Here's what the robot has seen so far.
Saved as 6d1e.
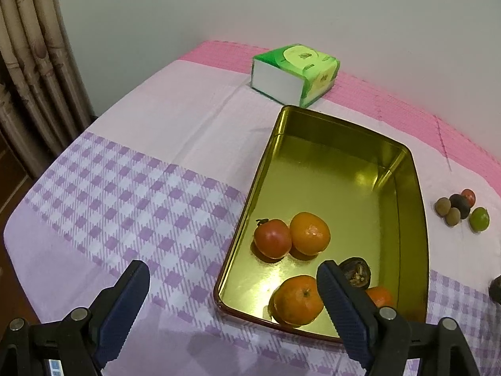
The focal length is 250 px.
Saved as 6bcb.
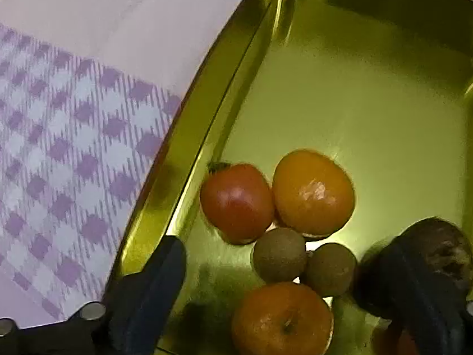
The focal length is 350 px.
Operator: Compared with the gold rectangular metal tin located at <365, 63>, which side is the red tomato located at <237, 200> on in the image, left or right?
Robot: left
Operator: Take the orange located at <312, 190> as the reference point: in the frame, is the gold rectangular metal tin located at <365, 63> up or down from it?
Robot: up
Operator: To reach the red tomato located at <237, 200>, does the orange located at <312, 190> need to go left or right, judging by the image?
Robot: left
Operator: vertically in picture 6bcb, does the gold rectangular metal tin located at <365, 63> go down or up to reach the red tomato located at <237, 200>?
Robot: down
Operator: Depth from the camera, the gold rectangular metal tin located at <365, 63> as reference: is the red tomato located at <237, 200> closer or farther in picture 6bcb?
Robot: closer
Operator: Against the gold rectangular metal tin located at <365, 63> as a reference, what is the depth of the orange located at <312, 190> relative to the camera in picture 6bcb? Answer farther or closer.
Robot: closer
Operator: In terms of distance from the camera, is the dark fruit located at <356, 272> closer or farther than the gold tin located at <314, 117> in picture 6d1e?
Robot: closer
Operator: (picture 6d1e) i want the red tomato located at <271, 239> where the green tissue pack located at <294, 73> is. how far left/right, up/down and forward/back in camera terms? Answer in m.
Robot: 0.055 m right, then 0.210 m up, then 0.106 m forward
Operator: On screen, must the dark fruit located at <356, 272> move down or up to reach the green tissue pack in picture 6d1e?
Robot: up
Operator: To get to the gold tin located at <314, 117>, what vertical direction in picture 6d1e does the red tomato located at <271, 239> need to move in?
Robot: up
